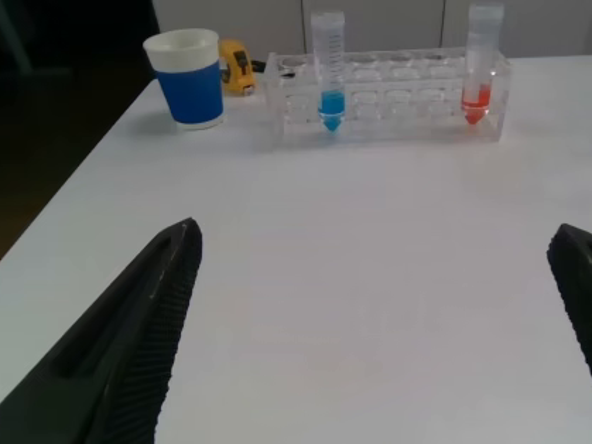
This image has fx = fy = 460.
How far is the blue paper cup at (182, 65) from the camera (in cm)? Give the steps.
True size ≈ 10.5 cm
Endpoints: (180, 30), (187, 128)
Size in pixels = sqrt((187 - 180)^2 + (128 - 30)^2) = 98 px
Distance from the camera = focal length * true size / size in pixels = 460 * 10.5 / 98 = 49.3 cm
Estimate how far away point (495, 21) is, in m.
0.412
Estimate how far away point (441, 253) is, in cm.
34.2
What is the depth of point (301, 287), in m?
0.322
